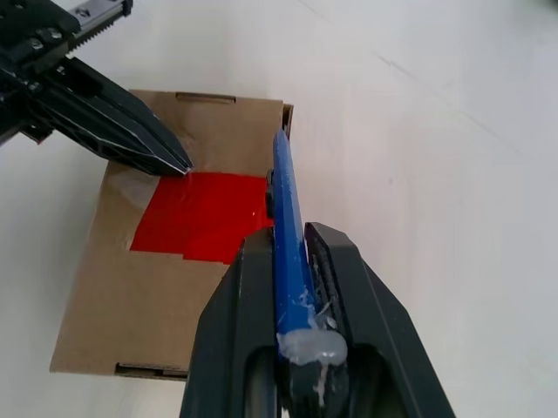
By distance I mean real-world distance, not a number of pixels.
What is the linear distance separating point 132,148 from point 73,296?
0.069 m

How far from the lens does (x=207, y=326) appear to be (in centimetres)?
6.2

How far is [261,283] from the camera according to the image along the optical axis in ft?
0.222

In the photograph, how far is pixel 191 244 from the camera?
0.517 ft

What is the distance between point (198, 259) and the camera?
15.4cm

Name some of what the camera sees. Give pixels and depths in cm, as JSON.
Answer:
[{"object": "blue cutter", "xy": [289, 219], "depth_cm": 8.7}]

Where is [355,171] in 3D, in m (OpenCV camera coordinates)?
(0.059, -0.027, 0.251)

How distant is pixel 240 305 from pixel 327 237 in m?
0.027

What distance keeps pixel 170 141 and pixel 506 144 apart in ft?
0.825

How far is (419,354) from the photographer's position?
0.191 ft

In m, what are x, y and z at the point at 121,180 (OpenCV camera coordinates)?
(-0.075, -0.013, 0.170)

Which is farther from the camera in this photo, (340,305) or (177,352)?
(177,352)

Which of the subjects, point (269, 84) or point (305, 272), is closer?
point (305, 272)

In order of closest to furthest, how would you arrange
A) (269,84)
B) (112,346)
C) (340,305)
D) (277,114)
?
(340,305) → (112,346) → (277,114) → (269,84)

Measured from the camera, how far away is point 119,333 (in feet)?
0.454

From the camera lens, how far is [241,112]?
7.68 inches

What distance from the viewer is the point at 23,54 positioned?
139mm

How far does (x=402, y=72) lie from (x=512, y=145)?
10.4 centimetres
